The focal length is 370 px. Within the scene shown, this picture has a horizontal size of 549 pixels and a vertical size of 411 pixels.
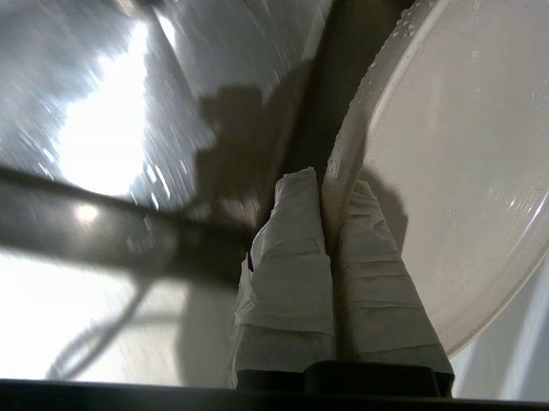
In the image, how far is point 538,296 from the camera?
319mm

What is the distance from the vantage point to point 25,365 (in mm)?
235

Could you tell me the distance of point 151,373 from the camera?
0.259 metres

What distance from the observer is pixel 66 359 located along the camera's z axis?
0.242 metres

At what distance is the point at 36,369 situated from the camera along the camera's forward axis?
0.237 m
